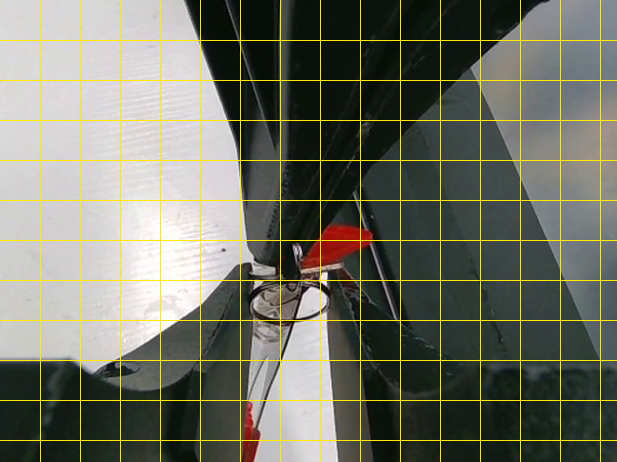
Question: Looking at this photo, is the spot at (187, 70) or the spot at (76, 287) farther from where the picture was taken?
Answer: spot at (187, 70)

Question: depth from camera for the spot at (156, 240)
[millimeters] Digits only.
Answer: 320

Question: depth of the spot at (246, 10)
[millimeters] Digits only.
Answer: 90

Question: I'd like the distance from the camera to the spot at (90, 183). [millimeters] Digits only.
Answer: 323

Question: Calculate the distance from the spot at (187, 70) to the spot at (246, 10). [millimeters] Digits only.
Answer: 298

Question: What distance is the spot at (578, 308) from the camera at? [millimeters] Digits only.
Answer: 363

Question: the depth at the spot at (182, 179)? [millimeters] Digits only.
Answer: 338

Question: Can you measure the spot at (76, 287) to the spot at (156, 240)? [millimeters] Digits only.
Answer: 56

